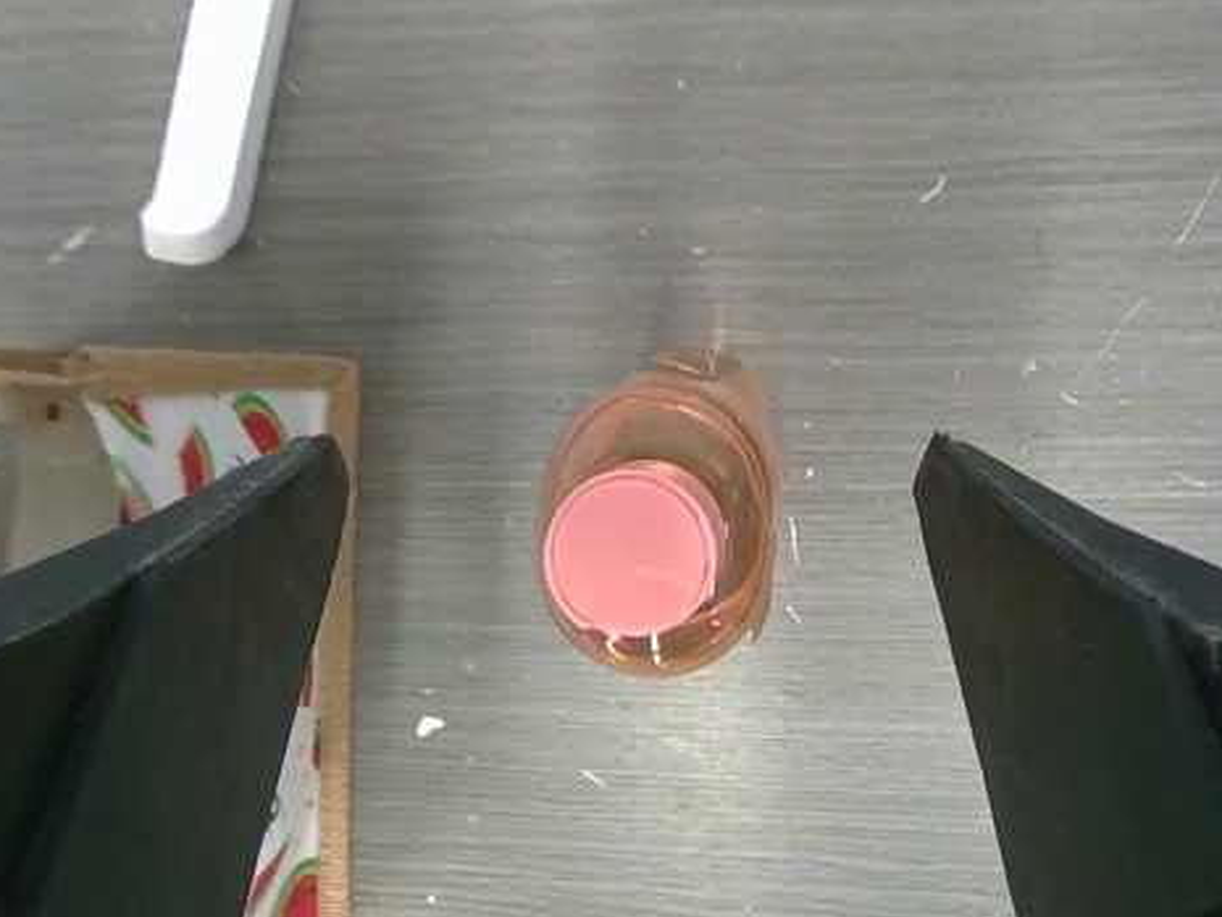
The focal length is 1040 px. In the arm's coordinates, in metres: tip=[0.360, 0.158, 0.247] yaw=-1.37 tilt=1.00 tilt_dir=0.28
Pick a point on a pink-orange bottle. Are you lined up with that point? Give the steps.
Pink-orange bottle: at (650, 545)
Where the gripper would land if lowered straight down: (656, 464)
Error right in the image ≈ -0.001 m
Error up in the image ≈ -0.014 m
Image right, in the arm's axes = (cos(yaw), sin(yaw)) = (cos(-1.37), sin(-1.37)) = (0.199, -0.980)
Image up, in the arm's axes = (-sin(yaw), cos(yaw)) = (0.980, 0.199)
Move = error right * image right + error up * image up = -0.001 * (0.199, -0.980) + (-0.014) * (0.980, 0.199) = (-0.014, -0.002) m
Goal = tip + move = (0.360, 0.158) + (-0.014, -0.002) = (0.346, 0.156) m
Length of the move = sqrt((-0.014)^2 + (-0.002)^2) = 0.014 m
Lined up (within 0.02 m)? 0.014 < 0.02, so yes
